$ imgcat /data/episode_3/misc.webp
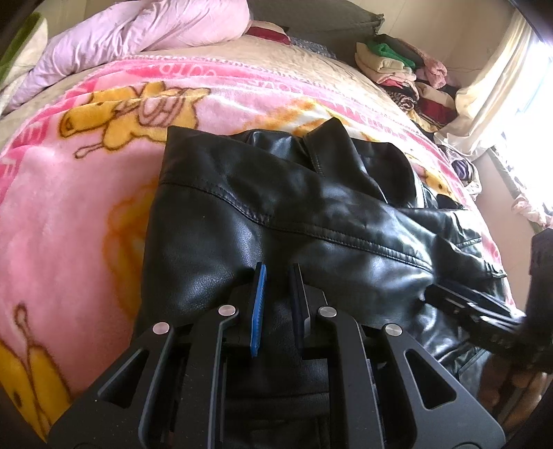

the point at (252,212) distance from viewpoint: 11.8 centimetres.
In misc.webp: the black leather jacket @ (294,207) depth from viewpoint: 12.4 centimetres.
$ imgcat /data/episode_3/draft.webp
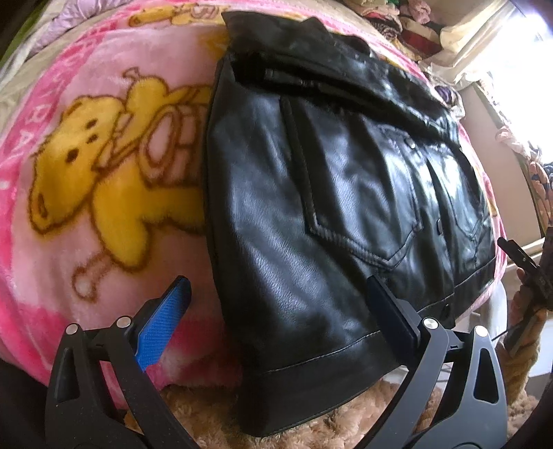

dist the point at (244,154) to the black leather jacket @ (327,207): 6.1 centimetres.
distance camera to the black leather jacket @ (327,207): 13.1 centimetres.
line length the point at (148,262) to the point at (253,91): 15.1 centimetres.
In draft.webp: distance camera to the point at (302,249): 11.5 centimetres.
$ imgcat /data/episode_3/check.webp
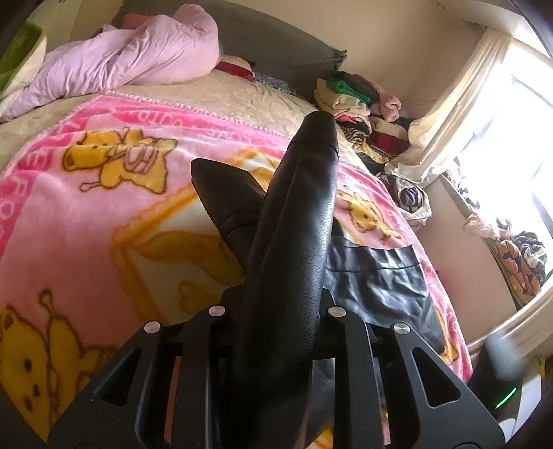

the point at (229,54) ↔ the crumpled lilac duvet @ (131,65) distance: 121.7 centimetres.
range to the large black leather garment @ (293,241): 7.9 centimetres.
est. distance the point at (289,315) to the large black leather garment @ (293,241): 2.7 centimetres.
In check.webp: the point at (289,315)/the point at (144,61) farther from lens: The point at (144,61).
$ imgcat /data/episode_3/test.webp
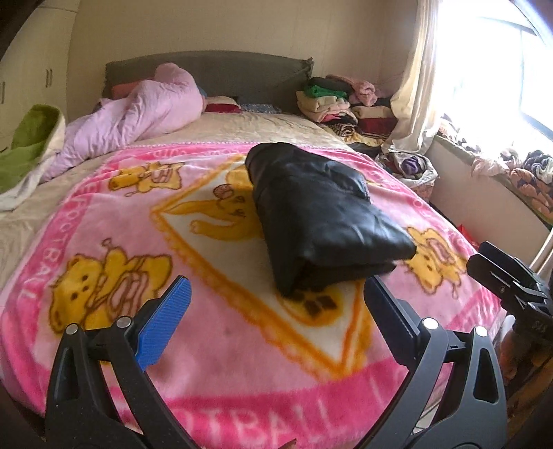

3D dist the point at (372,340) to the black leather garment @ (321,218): 16.2 centimetres.
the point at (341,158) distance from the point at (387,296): 77.5 centimetres.
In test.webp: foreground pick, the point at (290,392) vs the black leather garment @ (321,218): The point at (290,392).
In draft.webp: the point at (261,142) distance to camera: 13.0 centimetres.
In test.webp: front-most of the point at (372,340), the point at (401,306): The point at (401,306).
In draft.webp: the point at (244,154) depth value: 12.1 centimetres.
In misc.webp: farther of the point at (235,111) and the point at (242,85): The point at (242,85).
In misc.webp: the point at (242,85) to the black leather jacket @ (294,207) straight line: 28.5 centimetres.
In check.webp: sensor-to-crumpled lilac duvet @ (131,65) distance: 41.3 centimetres.
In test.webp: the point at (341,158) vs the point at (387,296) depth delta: 69.5 centimetres.
